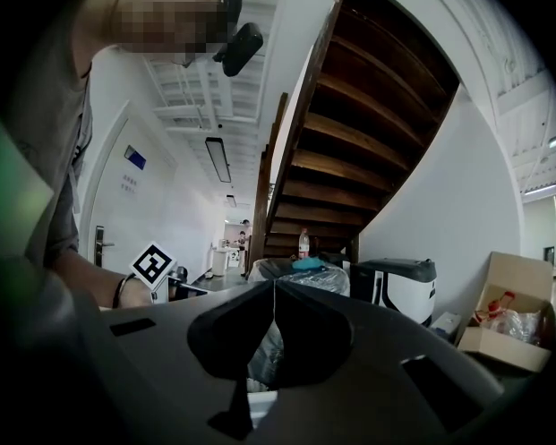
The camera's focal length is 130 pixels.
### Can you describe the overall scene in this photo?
A wide-angle view shows an indoor space with white walls, a white door on the left and the underside of a wooden staircase overhead. Below the stairs are a bin lined with a plastic bag and a black and white container, with an open cardboard box off to the right. The dark jaws of a gripper are in the foreground, and part of a person is visible on the left.

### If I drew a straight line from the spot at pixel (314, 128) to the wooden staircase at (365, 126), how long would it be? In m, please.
0.43m

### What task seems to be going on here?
Someone seems to be using a gripper near a lined bin, possibly to throw something away.

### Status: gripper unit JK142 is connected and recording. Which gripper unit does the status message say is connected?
The connected gripper unit is JK142.

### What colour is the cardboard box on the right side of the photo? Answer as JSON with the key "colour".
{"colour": "brown"}

